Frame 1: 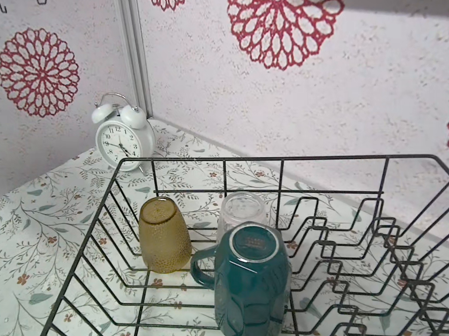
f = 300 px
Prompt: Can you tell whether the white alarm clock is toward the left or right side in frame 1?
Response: Left.

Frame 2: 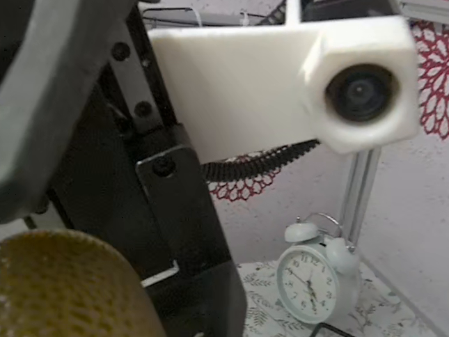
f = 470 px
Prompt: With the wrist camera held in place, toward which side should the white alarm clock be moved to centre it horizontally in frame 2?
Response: Left.

